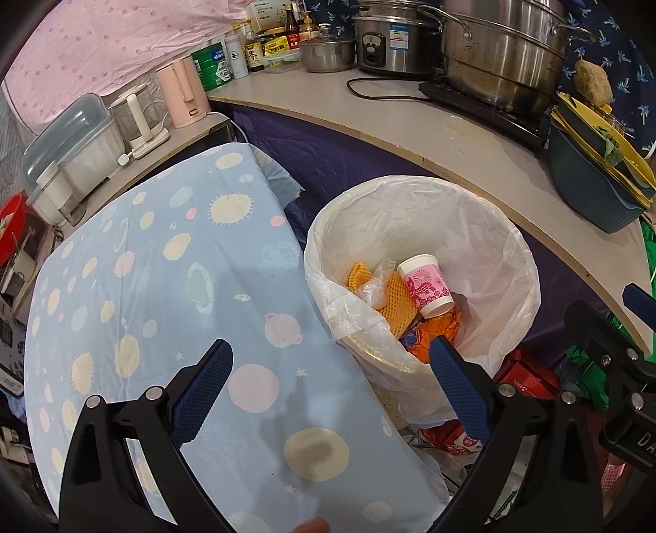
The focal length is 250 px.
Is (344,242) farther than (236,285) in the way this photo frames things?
Yes

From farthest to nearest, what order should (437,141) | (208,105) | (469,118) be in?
(208,105), (469,118), (437,141)

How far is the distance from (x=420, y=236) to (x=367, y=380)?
0.233 m

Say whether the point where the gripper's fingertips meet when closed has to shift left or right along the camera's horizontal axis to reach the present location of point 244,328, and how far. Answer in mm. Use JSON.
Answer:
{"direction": "left", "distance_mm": 83}

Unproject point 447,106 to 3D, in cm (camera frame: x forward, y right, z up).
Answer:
(41.6, 25.2, 33.9)

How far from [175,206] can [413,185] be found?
0.357 metres

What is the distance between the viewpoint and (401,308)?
0.357 meters

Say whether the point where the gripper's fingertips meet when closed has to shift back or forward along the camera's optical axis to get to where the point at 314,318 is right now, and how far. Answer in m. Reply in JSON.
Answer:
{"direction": "forward", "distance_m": 0.109}

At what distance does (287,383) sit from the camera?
204mm

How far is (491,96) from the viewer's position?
0.317 meters

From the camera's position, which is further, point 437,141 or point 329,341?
point 437,141

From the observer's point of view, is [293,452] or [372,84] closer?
[293,452]

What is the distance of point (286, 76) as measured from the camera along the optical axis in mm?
625

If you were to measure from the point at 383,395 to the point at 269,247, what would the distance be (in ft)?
0.679

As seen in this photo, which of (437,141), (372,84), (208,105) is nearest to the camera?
(437,141)

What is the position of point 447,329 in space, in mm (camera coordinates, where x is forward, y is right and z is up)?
(334, 175, -93)

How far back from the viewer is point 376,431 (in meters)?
0.178

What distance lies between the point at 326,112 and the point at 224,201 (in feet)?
0.831

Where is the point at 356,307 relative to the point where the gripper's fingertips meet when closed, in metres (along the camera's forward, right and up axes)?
(0.074, 0.023, 0.001)

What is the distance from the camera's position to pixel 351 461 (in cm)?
16.3

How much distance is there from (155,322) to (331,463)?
23.9cm

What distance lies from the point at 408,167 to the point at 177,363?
1.277 ft

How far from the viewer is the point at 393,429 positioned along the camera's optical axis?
180 millimetres

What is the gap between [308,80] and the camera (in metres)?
0.563

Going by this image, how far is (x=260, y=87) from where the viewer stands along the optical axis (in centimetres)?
58.8

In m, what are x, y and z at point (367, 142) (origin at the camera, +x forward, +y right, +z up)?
(0.360, 0.061, 0.193)

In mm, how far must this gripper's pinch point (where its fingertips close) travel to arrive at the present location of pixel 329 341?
102
